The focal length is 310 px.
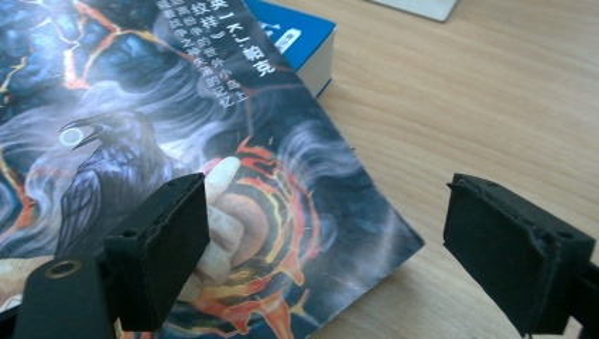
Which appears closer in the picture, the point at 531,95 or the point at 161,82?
the point at 161,82

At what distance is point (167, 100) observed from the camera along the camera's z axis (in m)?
0.126

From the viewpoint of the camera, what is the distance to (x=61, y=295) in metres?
0.049

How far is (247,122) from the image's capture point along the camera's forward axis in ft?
0.417

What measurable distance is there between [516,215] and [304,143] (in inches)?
2.98

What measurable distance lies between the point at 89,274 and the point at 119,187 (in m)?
0.047

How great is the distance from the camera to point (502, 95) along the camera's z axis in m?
0.178

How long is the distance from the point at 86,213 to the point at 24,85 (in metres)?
0.065

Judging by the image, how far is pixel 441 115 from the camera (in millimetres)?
175

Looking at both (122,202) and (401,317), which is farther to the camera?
(401,317)

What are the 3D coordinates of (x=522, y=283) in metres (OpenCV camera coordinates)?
(0.048, 0.025, 0.066)

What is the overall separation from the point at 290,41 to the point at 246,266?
11.3cm

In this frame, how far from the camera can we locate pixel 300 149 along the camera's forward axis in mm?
123

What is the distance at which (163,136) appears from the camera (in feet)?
0.368

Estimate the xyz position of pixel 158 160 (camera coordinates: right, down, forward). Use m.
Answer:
(-0.045, -0.003, 0.098)

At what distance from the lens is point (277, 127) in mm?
127

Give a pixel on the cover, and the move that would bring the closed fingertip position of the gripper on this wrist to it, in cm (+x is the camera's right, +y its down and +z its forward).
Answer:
(212, 184), offset (-3.9, -0.1, -0.6)

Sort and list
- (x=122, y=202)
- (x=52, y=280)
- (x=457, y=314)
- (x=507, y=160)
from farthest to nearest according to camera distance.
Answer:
1. (x=507, y=160)
2. (x=457, y=314)
3. (x=122, y=202)
4. (x=52, y=280)
